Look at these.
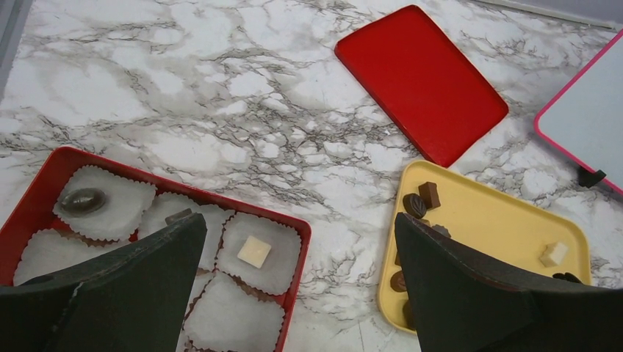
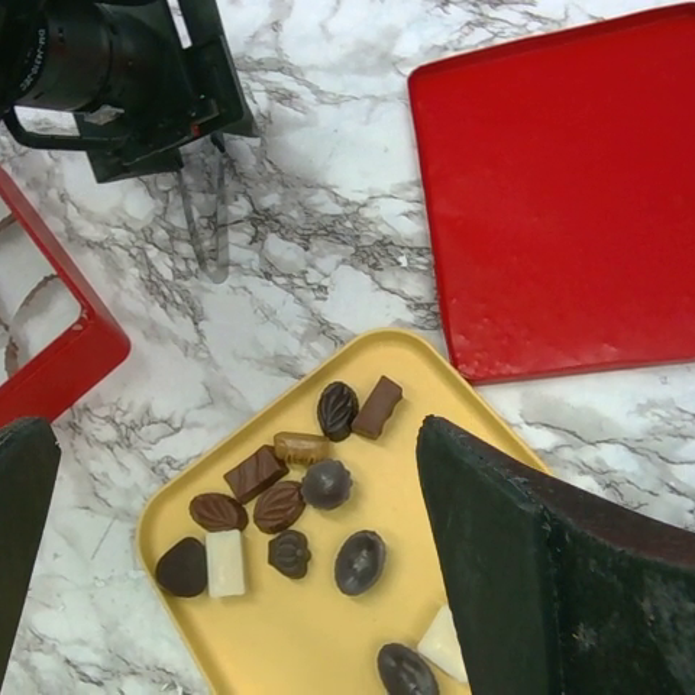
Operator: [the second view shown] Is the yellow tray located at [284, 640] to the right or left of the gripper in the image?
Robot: right
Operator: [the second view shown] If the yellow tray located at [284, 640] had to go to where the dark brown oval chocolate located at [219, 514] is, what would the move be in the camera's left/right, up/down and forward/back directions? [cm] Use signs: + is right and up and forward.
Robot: (-3.8, 6.6, 2.1)
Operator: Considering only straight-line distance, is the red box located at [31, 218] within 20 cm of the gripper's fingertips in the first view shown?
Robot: no
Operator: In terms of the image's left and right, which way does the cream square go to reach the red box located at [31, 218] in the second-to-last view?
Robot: left
